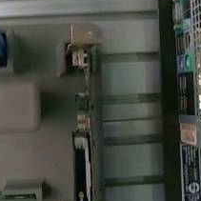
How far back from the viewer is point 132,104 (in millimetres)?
366

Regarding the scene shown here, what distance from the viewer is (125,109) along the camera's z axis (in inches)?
14.40

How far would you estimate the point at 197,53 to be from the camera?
30.8 cm

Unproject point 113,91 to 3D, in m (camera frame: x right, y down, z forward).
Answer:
(0.011, -0.009, 0.365)

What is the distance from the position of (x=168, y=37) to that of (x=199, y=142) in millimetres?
102

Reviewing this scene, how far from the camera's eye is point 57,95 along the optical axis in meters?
0.353

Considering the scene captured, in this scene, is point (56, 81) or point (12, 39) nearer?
point (12, 39)

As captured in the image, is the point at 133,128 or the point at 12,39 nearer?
the point at 12,39

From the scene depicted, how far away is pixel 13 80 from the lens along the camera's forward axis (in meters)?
0.347

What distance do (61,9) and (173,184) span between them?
0.640 ft

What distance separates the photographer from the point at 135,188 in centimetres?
36.6

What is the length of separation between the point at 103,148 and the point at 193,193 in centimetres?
9.3

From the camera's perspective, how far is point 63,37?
35.4cm

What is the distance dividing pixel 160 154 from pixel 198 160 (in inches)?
1.41

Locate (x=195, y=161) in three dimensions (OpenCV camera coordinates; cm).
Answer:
(8.8, 5.7, 35.5)

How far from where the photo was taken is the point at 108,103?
0.365 metres

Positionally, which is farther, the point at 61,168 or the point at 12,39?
the point at 61,168
